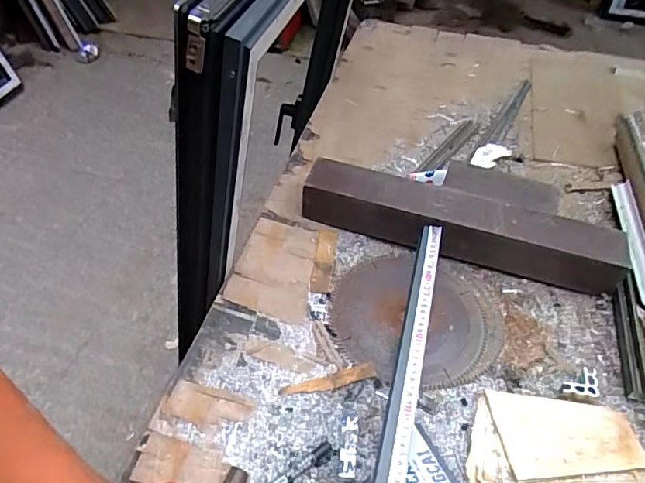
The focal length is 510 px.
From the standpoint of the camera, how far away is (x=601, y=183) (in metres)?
1.006

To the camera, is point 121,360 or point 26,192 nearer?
point 121,360

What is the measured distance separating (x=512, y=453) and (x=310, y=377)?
0.923 feet

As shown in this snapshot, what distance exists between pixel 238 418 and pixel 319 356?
0.143m

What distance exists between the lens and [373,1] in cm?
232.8

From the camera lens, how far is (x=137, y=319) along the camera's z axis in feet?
4.993

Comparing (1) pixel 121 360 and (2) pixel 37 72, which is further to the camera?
(2) pixel 37 72

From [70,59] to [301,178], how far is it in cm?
196.3

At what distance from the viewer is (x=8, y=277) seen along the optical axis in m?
1.633

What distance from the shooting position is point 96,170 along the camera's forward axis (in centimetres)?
193.8

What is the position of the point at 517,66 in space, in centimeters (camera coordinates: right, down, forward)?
(48.2, -43.4, 126.7)

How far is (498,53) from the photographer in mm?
1307

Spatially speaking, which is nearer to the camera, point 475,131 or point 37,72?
point 475,131

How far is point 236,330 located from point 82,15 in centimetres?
239.0

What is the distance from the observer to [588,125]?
1.150m

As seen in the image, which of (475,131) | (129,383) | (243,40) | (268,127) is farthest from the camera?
(268,127)

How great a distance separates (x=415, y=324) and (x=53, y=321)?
4.309 ft

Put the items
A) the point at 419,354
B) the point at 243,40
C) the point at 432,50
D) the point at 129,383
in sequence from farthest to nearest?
the point at 129,383 → the point at 432,50 → the point at 419,354 → the point at 243,40

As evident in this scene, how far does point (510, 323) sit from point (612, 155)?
50.6 centimetres

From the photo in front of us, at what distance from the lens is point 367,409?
0.689 meters

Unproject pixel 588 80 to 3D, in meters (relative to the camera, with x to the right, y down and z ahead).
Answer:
(0.662, -0.401, 1.279)

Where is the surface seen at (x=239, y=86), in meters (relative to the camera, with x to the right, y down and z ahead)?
(-0.086, -0.162, 0.533)

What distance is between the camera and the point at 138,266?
165.9 cm
